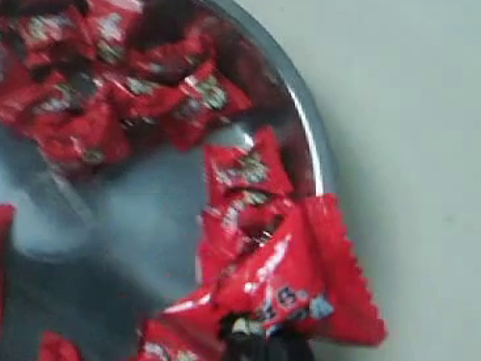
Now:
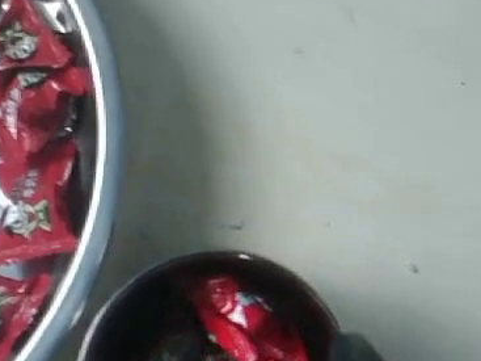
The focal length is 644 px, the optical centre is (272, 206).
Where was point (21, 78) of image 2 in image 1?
[247, 194]
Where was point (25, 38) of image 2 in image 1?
[260, 167]
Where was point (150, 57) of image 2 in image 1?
[334, 200]
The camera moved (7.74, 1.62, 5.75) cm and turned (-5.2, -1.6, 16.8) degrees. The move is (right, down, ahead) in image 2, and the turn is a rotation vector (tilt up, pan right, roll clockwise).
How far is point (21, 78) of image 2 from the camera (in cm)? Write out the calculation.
In image 1: (247, 194)
Lens distortion: small
With the camera's turn undone = (247, 194) rotated by (5.2, 1.6, -16.8) degrees = (254, 141)
Disparity in x = 254 - 21 = 233 px
Pixels from centre = 254 - 272 = -18 px
Depth = (focal length × move right - pixels from centre × move ahead) / disparity = (644 × 7.74 - (-18) × 5.75) / 233 = (4984.56 - (-103.5)) / 233 = 5088.06 / 233 = 21.8 cm
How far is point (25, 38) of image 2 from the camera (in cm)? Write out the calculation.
In image 1: (260, 167)
Lens distortion: small
With the camera's turn undone = (260, 167) rotated by (5.2, 1.6, -16.8) degrees = (258, 111)
Disparity in x = 258 - 25 = 233 px
Pixels from centre = 258 - 272 = -14 px
Depth = (focal length × move right - pixels from centre × move ahead) / disparity = (644 × 7.74 - (-14) × 5.75) / 233 = (4984.56 - (-80.5)) / 233 = 5065.06 / 233 = 21.7 cm
